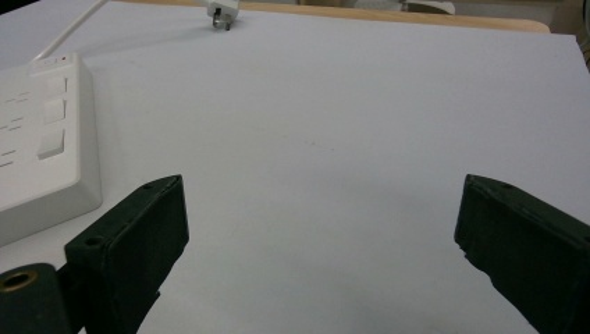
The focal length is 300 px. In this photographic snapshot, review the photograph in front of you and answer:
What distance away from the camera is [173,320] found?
0.138m

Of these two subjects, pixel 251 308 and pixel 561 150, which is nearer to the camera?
pixel 251 308

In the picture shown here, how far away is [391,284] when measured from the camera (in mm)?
141

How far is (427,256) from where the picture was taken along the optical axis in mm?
149

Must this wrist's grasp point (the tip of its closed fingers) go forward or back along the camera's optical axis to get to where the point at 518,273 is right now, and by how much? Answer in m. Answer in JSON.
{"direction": "back", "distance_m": 0.040}

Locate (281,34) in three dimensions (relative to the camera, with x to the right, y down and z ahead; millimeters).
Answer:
(-15, -158, 359)

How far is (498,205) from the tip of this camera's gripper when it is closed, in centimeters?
5.6

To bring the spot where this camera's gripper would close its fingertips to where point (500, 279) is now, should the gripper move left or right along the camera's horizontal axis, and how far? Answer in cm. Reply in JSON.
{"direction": "right", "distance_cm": 4.5}

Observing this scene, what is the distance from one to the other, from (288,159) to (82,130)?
15.1 centimetres

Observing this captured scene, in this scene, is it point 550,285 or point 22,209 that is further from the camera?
point 22,209

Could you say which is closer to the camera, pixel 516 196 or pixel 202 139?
pixel 516 196

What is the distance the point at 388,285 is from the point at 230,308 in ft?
0.244

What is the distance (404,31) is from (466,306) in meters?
0.301

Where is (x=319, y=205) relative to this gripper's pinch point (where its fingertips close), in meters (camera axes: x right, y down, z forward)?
(0.006, 0.016, 0.064)

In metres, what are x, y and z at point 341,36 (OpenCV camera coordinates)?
(0.053, -0.146, 0.340)

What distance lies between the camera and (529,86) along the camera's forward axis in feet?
0.800

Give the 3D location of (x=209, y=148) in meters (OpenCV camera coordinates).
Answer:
(-0.062, -0.014, 0.222)

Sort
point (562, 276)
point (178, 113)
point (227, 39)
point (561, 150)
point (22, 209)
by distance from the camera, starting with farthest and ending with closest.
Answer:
point (227, 39) → point (178, 113) → point (561, 150) → point (22, 209) → point (562, 276)

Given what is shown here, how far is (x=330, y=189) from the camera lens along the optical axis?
18.5 centimetres

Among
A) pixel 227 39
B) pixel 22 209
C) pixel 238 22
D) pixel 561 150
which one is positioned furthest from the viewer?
pixel 238 22

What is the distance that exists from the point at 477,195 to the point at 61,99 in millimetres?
290

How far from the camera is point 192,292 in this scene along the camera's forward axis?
0.146 m

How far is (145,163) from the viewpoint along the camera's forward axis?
8.48 inches

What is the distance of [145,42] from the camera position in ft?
1.235

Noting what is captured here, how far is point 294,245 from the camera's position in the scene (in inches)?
6.29

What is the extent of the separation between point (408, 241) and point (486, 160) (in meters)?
0.083

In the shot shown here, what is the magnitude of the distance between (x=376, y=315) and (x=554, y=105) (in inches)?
8.48
